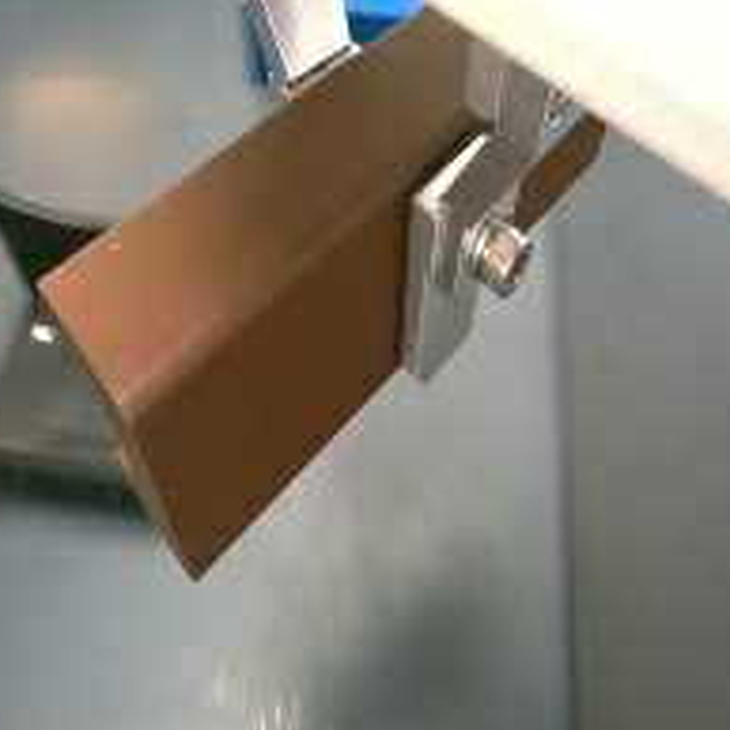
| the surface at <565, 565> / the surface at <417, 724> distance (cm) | 9.6 |
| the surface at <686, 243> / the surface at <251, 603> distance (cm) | 25.9 |
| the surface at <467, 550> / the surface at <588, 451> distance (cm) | 7.4 |
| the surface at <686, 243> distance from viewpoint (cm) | 30.7 |
